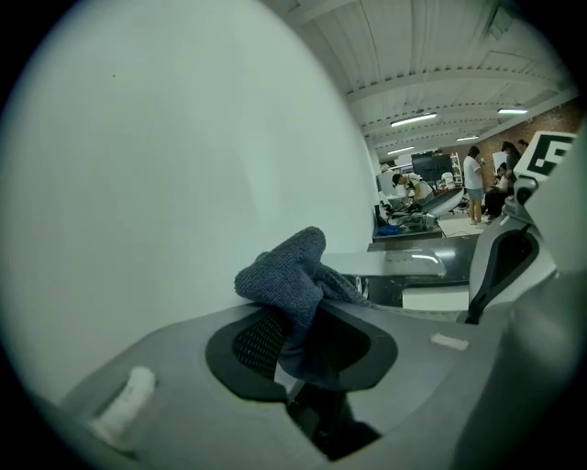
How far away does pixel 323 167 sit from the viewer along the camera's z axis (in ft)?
0.909

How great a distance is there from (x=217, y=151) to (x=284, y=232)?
0.104 meters

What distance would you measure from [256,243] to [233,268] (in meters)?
0.031

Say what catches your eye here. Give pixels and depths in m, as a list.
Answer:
- blue cloth (289, 276): 0.077 m

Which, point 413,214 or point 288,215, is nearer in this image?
point 288,215

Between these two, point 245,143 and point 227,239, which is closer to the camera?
point 227,239

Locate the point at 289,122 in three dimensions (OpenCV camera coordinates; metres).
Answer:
(-0.009, -0.186, 0.196)

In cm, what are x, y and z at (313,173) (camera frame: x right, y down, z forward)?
(3.3, -10.6, 23.5)

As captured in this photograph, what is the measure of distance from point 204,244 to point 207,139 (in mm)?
84

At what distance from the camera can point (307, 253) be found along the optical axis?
0.087 meters

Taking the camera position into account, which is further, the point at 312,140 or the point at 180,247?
the point at 312,140

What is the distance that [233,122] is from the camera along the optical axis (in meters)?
0.110

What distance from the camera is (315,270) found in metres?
0.088

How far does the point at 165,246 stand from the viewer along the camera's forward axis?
0.207ft

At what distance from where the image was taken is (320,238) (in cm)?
9.6

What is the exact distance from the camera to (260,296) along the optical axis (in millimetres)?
71

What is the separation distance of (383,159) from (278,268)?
5777 mm

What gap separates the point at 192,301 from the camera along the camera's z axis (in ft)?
0.231
